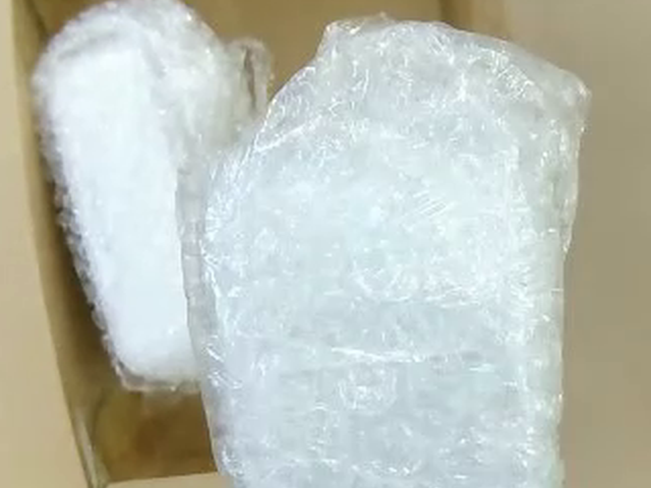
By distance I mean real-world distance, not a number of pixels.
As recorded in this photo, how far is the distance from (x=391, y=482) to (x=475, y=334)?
0.026 meters

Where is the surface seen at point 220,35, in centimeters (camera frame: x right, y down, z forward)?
(-5.2, -10.2, 35.2)

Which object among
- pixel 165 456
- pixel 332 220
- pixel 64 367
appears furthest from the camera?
pixel 165 456

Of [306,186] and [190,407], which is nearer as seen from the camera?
[306,186]

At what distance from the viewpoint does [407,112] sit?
0.339ft

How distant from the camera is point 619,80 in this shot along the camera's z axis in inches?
13.72

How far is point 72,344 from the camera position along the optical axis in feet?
0.925

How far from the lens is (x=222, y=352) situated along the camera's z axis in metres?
0.111

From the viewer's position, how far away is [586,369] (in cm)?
35.2

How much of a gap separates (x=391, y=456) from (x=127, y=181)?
0.197 meters

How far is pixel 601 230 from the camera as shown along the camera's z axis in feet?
1.149

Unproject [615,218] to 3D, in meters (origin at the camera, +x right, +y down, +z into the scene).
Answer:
(0.144, -0.014, 0.350)

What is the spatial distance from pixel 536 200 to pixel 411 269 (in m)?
0.021

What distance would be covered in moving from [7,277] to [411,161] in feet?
0.735

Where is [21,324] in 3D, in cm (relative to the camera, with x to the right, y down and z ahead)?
(-12.1, 3.0, 27.6)

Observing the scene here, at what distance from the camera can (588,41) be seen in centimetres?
34.9

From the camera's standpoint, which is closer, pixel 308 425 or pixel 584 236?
pixel 308 425

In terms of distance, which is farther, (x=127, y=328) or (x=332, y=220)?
(x=127, y=328)

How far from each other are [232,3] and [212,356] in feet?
0.910

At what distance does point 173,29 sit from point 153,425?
171mm

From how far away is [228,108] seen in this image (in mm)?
287

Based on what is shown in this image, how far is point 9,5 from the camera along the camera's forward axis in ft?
0.886

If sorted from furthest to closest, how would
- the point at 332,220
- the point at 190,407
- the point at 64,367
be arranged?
the point at 190,407
the point at 64,367
the point at 332,220
